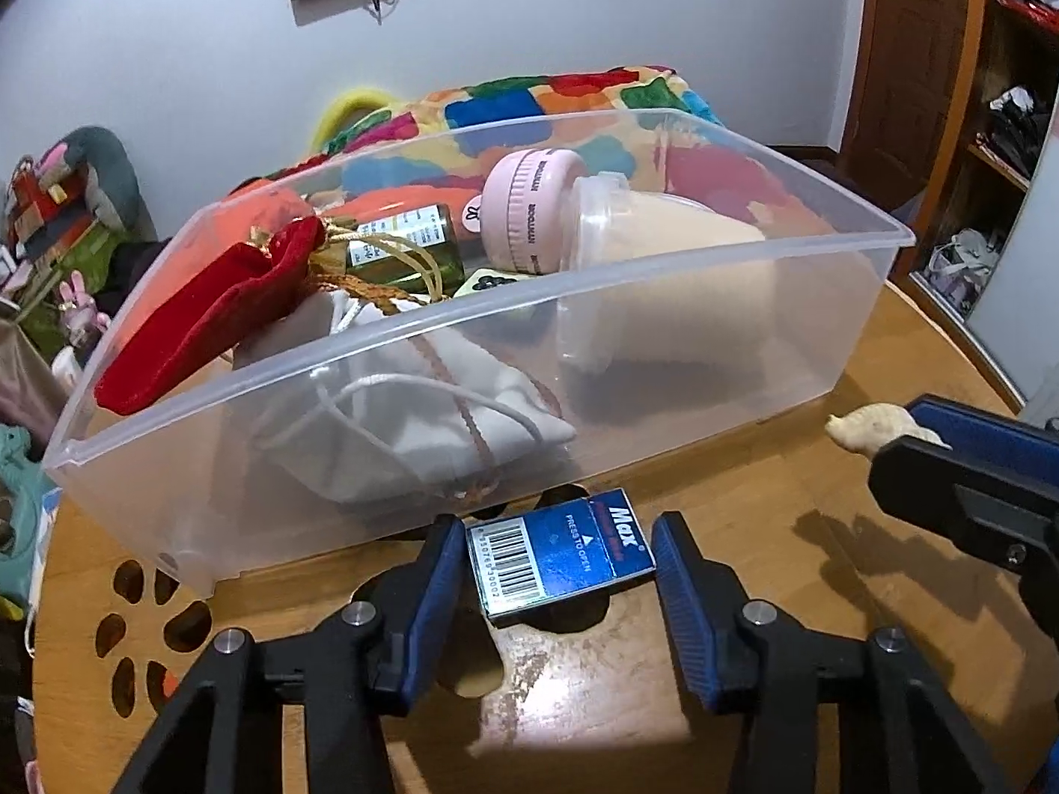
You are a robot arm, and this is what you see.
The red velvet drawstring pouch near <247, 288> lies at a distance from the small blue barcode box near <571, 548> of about 10.0 cm.
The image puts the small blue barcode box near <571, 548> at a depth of 11.8 cm.
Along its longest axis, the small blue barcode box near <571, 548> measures 4.6 cm.
